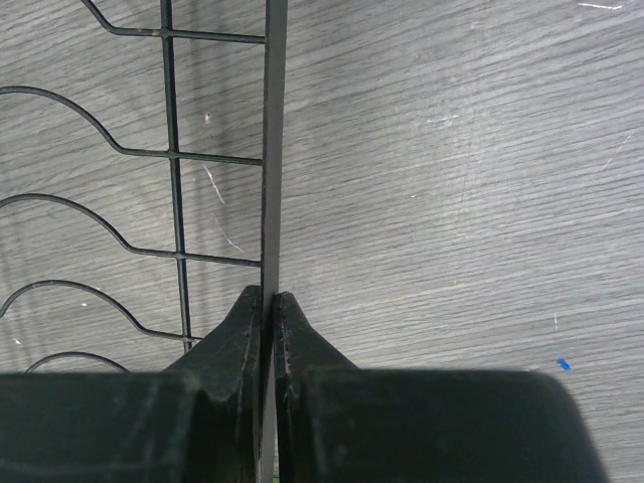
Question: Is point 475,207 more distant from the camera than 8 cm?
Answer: Yes

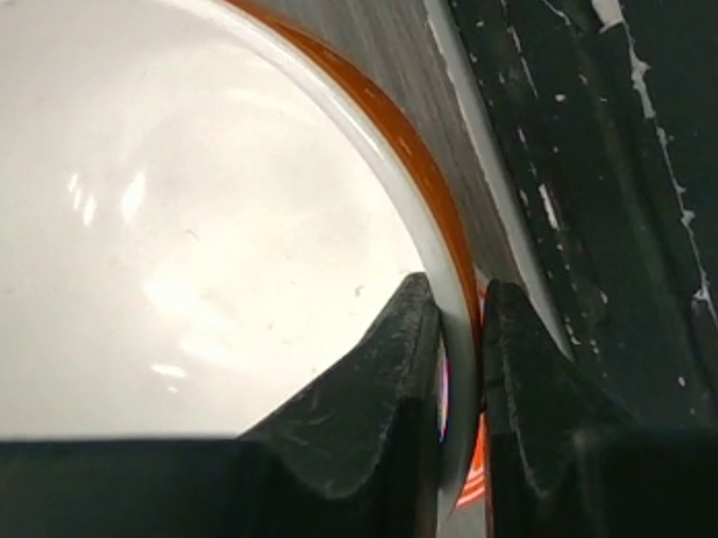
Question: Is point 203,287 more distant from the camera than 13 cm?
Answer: Yes

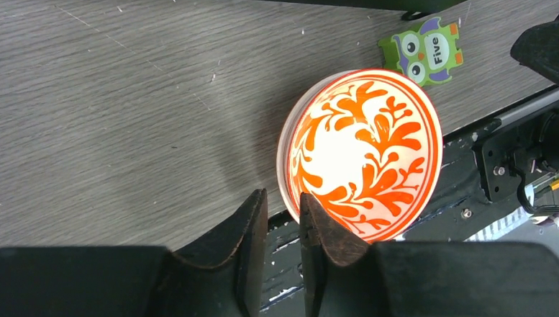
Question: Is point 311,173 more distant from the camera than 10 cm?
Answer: Yes

